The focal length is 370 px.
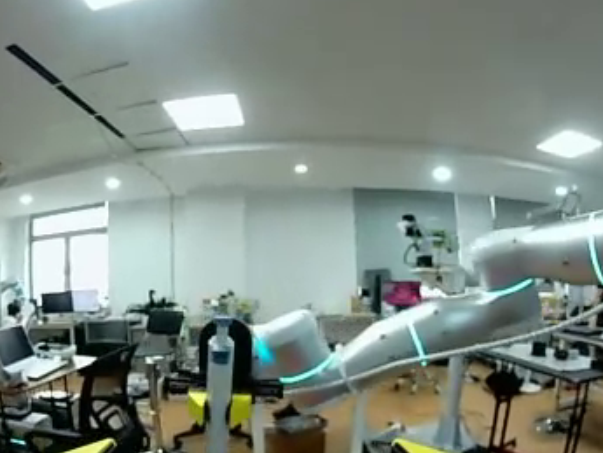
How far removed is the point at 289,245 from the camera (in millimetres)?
5249

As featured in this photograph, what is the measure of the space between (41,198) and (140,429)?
4228 millimetres

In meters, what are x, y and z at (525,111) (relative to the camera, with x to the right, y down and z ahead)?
(2.025, -1.151, 2.826)

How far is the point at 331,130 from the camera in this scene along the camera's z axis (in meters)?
3.684

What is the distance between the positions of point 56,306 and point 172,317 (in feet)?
12.602

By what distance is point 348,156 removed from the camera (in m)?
4.155

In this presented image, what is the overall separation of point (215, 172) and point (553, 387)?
15.830ft

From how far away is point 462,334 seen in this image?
516mm

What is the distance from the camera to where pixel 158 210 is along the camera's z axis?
201.72 inches

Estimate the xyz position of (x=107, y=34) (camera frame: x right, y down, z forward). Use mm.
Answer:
(-1041, -1194, 1744)

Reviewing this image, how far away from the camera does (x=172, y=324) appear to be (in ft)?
7.592

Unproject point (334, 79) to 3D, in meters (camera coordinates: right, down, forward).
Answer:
(0.273, -1.126, 2.669)

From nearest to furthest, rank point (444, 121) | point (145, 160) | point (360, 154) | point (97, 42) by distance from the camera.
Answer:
point (97, 42) < point (444, 121) < point (145, 160) < point (360, 154)

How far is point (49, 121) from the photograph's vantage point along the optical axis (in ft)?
8.332

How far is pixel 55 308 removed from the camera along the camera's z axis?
475.9cm

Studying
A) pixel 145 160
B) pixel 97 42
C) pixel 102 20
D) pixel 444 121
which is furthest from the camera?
pixel 145 160

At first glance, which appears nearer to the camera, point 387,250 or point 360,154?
point 360,154

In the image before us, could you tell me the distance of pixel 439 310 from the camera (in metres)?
0.540

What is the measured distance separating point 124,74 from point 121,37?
0.440m

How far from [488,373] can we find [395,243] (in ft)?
7.479

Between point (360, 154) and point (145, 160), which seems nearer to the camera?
point (145, 160)

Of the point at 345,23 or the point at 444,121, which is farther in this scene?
the point at 444,121

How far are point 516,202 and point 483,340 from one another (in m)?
6.197
